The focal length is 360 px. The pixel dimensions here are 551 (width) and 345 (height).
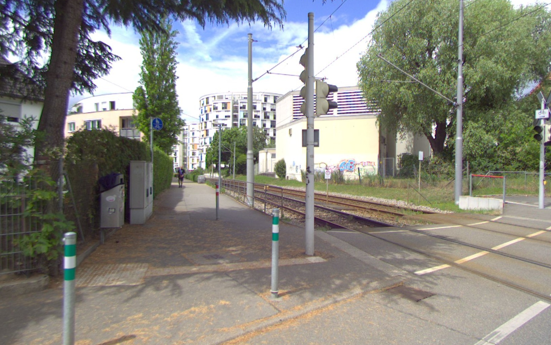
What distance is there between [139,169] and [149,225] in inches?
49.5

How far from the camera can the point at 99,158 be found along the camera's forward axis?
235 inches

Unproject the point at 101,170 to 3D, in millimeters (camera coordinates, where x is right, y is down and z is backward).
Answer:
(-3027, -26, -6341)

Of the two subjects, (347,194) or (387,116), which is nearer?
(347,194)

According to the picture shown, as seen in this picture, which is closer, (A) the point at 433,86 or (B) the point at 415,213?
(B) the point at 415,213

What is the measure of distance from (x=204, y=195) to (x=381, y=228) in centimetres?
1031

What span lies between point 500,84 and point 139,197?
27.7 meters

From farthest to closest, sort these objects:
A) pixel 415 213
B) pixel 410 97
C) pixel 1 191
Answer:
pixel 410 97, pixel 415 213, pixel 1 191

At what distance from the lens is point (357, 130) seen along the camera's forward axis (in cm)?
3863

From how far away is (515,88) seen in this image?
26455 millimetres

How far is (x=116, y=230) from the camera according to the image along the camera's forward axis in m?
7.16

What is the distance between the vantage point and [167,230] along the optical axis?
24.4 ft

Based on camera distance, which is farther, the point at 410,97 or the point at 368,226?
the point at 410,97

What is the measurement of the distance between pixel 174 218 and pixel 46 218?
4916 mm

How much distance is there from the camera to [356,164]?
3866cm

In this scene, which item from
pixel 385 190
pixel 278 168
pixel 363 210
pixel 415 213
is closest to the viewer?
pixel 415 213

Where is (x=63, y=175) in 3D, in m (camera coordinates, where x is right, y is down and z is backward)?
(-2.70, 0.04, -4.66)

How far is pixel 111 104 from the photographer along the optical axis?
2063 inches

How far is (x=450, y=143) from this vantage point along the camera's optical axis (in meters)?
33.9

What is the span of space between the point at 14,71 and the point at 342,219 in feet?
32.1

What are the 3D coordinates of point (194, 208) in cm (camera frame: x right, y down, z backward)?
(-259, 110, -1153)

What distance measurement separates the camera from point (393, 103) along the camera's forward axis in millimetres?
30711

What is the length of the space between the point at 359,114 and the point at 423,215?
28161mm
